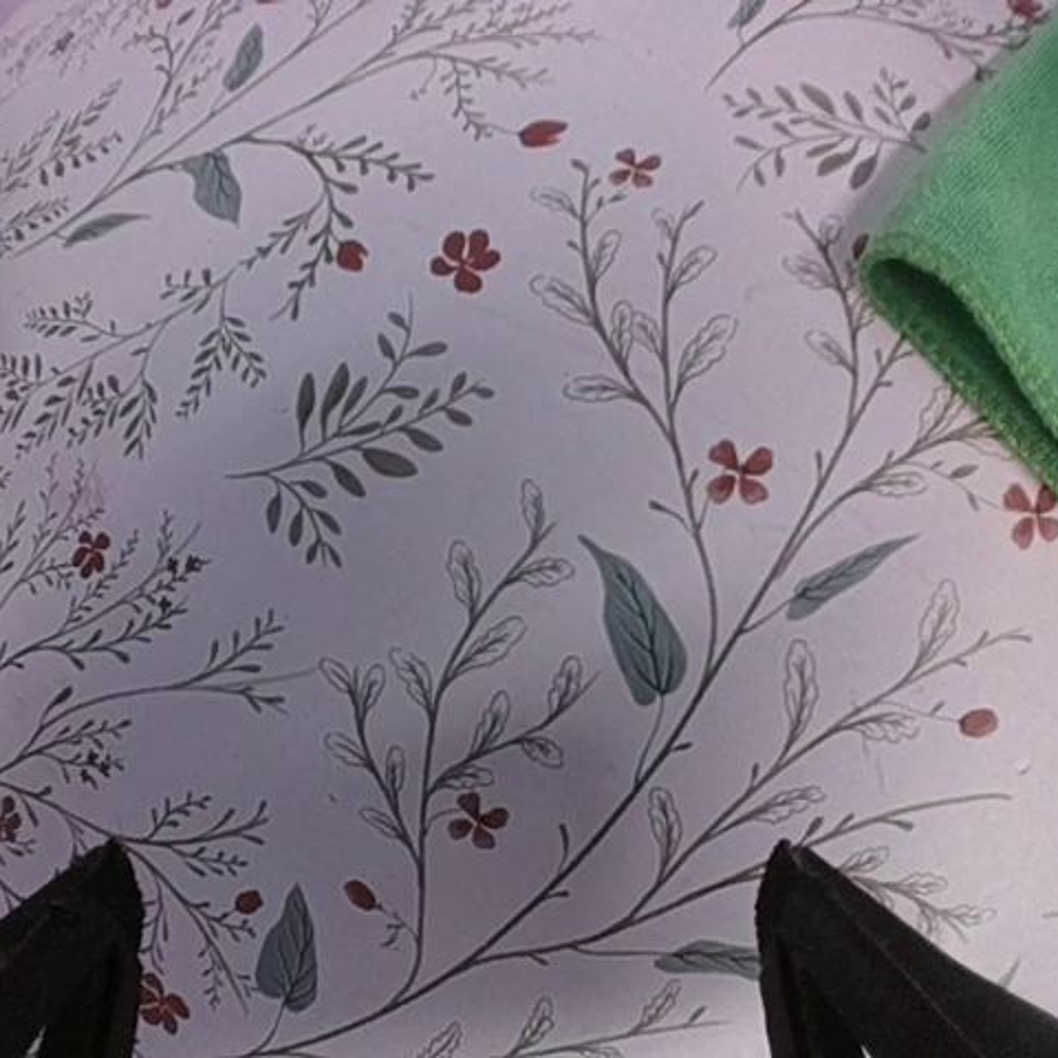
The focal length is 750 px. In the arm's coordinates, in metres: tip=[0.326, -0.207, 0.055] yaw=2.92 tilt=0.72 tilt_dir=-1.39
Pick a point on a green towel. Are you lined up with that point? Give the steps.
Green towel: pixel (1015, 263)
Spot straight below the gripper: (535, 828)
Offset right in the picture ≈ 0.103 m
Offset up in the picture ≈ 0.101 m
Picture right, in the arm's axes = (cos(yaw), sin(yaw)) = (cos(2.92), sin(2.92)) = (-0.976, 0.220)
Picture up, in the arm's axes = (-sin(yaw), cos(yaw)) = (-0.220, -0.976)
Move = offset right * picture right + offset up * picture up = 0.103 * (-0.976, 0.220) + 0.101 * (-0.220, -0.976) = (-0.123, -0.076) m
Goal = tip + move = (0.326, -0.207) + (-0.123, -0.076) = (0.203, -0.283) m
Length of the move = sqrt((-0.123)^2 + (-0.076)^2) = 0.145 m
Lined up (within 0.02 m)? 0.145 >= 0.02, so no
